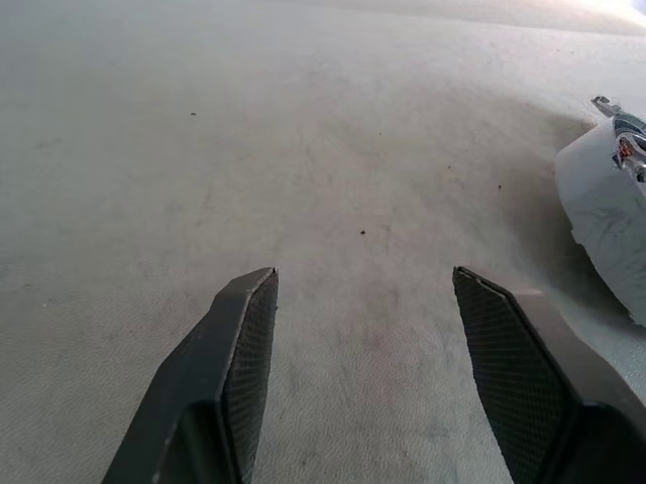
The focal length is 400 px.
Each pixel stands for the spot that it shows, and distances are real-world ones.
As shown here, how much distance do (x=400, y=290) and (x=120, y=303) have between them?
0.261 feet

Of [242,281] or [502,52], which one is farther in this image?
[502,52]

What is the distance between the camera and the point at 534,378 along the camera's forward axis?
0.210 ft

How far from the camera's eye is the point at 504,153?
7.60 inches

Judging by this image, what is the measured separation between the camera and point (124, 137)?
0.447 ft

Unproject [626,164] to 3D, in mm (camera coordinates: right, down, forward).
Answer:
(108, -28, 139)

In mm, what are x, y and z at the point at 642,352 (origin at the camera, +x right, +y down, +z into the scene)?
(109, 37, 134)

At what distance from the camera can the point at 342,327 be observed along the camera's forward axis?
11.1cm

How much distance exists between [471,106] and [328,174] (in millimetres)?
112

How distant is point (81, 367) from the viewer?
0.298 ft

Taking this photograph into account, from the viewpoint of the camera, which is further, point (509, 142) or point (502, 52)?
point (502, 52)

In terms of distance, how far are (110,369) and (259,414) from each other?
0.037 m

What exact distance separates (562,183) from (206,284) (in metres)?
0.142

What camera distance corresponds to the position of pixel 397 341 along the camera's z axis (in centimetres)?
11.3

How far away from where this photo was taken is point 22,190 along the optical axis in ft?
0.386

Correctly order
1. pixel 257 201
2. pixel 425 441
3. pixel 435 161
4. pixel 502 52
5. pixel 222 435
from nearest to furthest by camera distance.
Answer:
1. pixel 222 435
2. pixel 425 441
3. pixel 257 201
4. pixel 435 161
5. pixel 502 52

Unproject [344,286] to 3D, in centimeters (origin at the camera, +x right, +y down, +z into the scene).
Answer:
(0.7, 1.3, 12.0)

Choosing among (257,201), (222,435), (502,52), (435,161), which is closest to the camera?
(222,435)

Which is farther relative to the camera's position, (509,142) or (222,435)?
(509,142)

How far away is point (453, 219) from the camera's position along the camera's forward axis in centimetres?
15.4

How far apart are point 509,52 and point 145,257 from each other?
0.278 meters

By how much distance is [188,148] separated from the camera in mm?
139

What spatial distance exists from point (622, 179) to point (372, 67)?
12.8 centimetres
